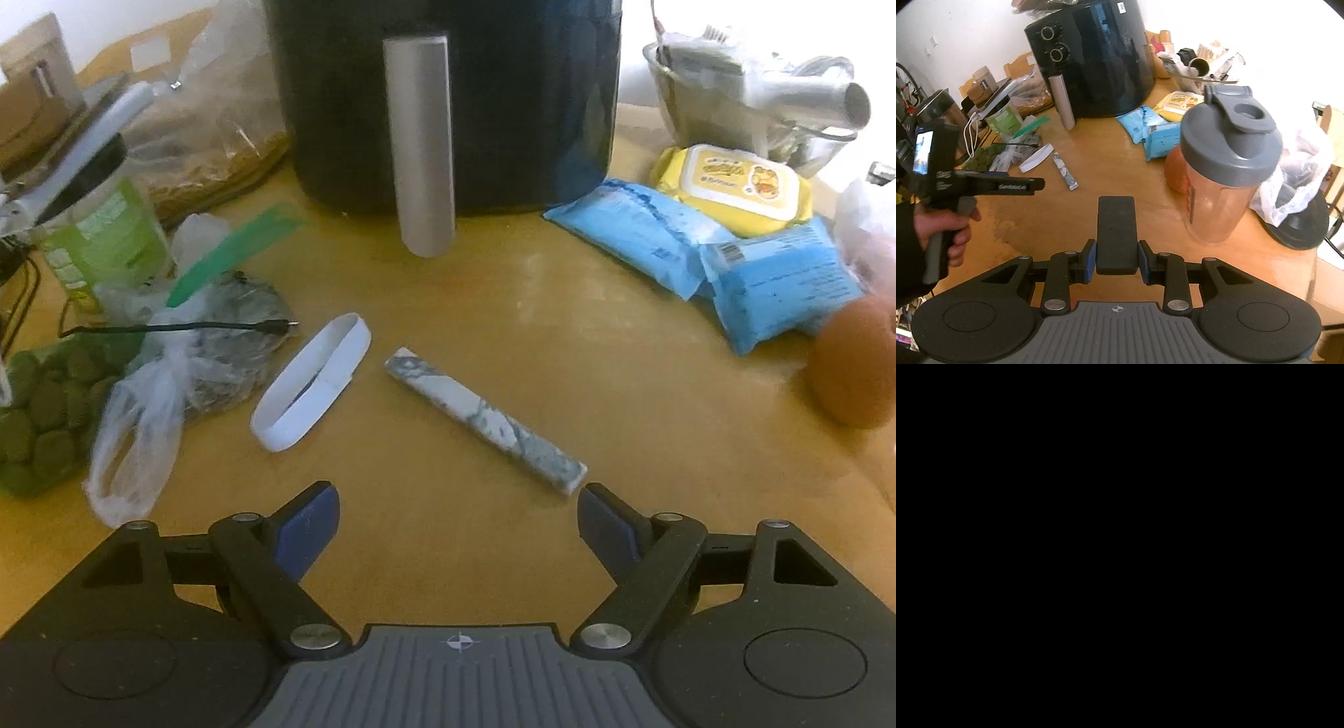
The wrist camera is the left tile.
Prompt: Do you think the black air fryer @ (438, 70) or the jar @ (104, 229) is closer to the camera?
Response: the black air fryer

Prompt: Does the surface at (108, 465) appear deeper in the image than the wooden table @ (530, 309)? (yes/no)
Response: no

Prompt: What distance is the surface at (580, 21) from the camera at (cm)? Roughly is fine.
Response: roughly 25 centimeters

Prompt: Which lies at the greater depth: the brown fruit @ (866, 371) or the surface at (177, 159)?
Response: the surface at (177, 159)

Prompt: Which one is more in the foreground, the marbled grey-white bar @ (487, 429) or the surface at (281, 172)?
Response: the marbled grey-white bar @ (487, 429)

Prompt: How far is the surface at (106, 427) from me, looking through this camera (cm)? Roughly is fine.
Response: roughly 22 centimeters

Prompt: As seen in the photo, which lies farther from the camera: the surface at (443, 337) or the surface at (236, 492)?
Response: the surface at (443, 337)

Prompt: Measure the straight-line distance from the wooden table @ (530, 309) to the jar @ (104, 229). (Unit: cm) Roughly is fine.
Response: roughly 29 centimeters

